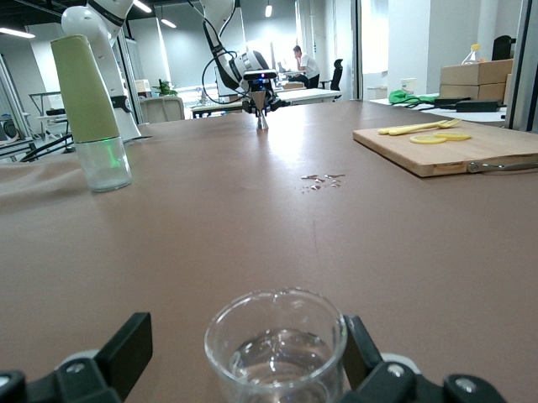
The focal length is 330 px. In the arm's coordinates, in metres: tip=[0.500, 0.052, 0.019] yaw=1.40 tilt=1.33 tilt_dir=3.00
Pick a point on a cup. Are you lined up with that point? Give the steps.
Cup: at (275, 343)
Where the gripper would land if lowered vertically: (255, 355)
Error right in the picture ≈ 0.011 m
Error up in the picture ≈ 0.007 m
Picture right, in the arm's axes = (cos(yaw), sin(yaw)) = (cos(1.40), sin(1.40)) = (0.170, 0.985)
Picture up, in the arm's axes = (-sin(yaw), cos(yaw)) = (-0.985, 0.170)
Move = error right × picture right + error up × picture up = 0.011 × (0.170, 0.985) + 0.007 × (-0.985, 0.170) = (-0.005, 0.012) m
New position = tip + move = (0.500, 0.052) + (-0.005, 0.012) = (0.495, 0.064) m
Length of the move = √((-0.005)² + 0.012²) = 0.013 m
Lined up (within 0.02 m)? 0.013 < 0.02, so yes
